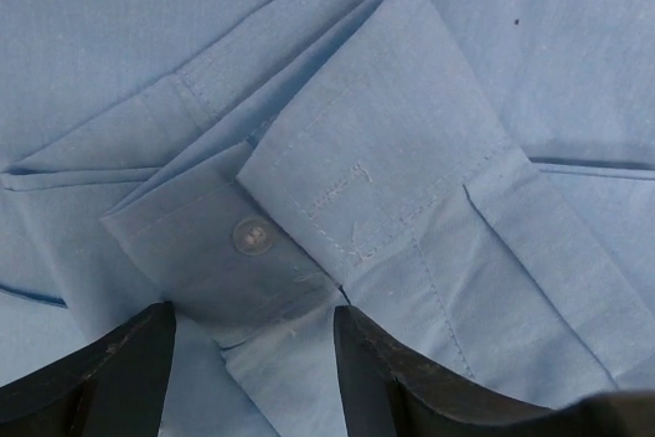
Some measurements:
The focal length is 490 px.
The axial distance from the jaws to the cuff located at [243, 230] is 1.6 cm.
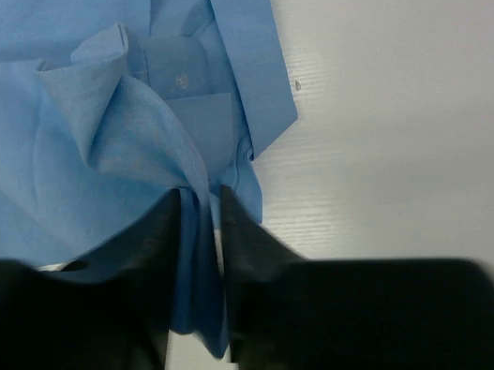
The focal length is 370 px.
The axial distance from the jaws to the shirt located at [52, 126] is 9.4 cm.
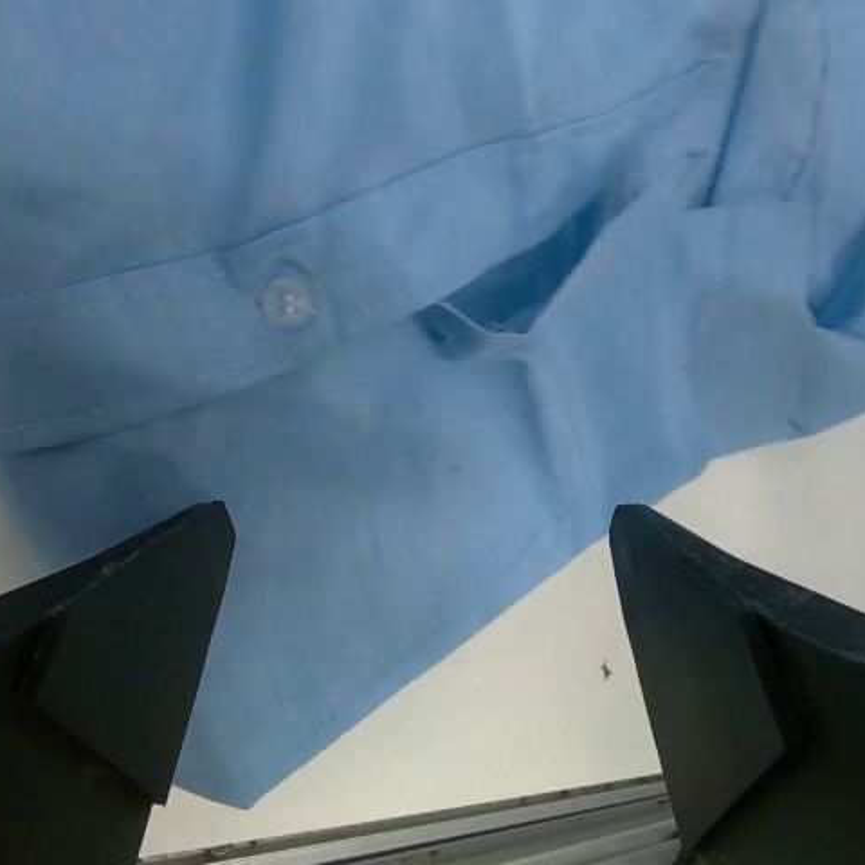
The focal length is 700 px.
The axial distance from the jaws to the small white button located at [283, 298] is 3.2 cm.
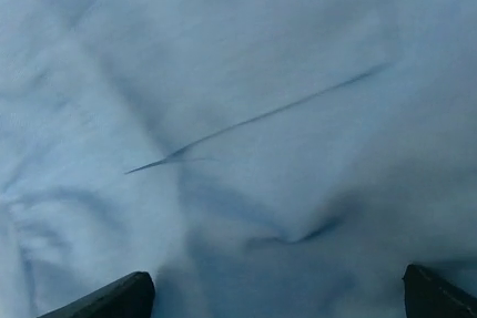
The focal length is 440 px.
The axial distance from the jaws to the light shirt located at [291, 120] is 3.2 cm.
